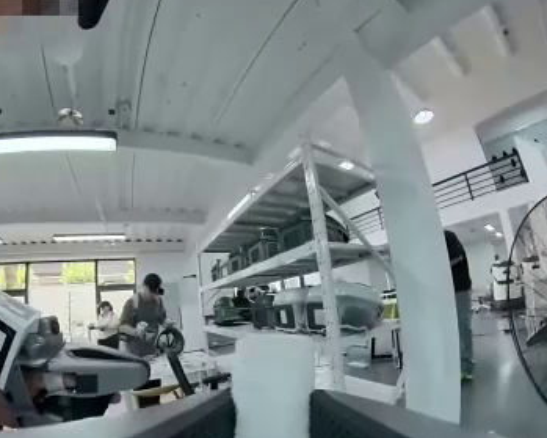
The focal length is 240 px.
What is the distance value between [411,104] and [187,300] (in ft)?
21.107

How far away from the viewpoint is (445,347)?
81.7 centimetres

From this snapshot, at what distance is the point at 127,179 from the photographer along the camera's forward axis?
2805 mm

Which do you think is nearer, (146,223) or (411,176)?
(411,176)

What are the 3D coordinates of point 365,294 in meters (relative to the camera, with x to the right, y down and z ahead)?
(0.438, 0.341, 1.023)

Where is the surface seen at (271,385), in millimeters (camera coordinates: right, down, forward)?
(-1, 61, 74)

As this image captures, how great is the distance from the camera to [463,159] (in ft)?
15.785

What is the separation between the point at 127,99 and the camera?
5.687 ft

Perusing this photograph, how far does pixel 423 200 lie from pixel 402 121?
18.22 inches

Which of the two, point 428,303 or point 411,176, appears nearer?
point 428,303

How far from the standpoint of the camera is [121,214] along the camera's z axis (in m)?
3.522

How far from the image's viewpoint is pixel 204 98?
190.8cm

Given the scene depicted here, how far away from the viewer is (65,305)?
373.5cm

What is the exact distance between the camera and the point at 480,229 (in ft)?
14.559

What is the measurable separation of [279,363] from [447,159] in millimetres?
6773

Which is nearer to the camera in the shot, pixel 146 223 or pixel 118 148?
pixel 118 148

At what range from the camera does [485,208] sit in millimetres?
4239

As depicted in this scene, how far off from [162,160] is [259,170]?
43.79 inches

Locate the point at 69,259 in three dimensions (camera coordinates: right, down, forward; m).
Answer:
(-4.305, 0.628, 4.112)

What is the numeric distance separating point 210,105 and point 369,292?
1913 millimetres

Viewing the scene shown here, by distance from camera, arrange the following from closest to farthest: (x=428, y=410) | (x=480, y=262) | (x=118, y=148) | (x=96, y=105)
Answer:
(x=428, y=410)
(x=96, y=105)
(x=118, y=148)
(x=480, y=262)

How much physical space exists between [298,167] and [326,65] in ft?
3.567

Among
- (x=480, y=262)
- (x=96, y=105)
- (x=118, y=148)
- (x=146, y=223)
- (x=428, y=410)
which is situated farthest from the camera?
(x=480, y=262)
